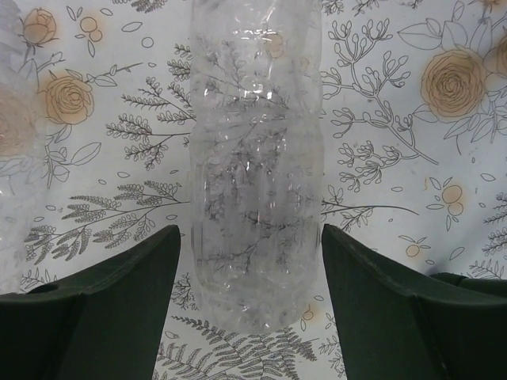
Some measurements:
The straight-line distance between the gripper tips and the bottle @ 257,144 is 5.7 cm.
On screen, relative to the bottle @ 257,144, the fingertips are lower.
